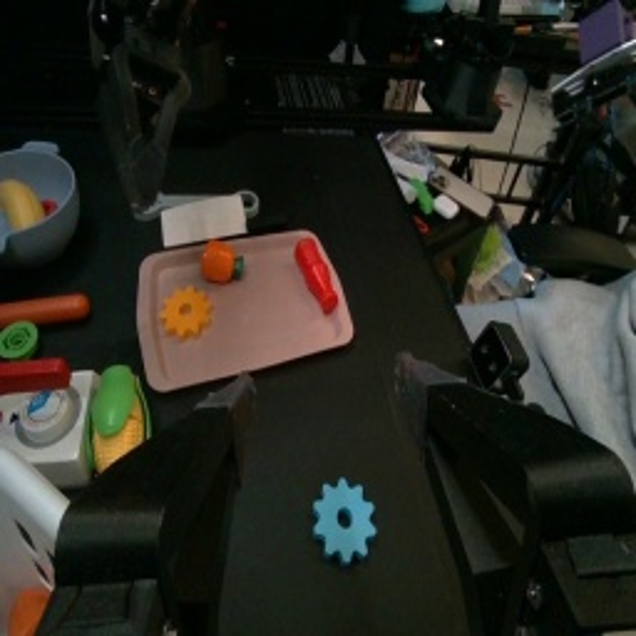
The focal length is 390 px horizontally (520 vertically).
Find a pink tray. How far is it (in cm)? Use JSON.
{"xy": [274, 336], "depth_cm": 43.4}
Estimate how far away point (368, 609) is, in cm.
30.2
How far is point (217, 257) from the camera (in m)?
0.452
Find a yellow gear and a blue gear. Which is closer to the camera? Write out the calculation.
Yellow gear: pixel (185, 311), depth ≈ 43.7 cm
Blue gear: pixel (346, 517), depth ≈ 33.4 cm
Compare the depths: 33.4 < 43.7
Closer: blue gear
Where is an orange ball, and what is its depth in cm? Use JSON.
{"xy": [222, 259], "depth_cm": 45.2}
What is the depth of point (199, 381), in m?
0.385
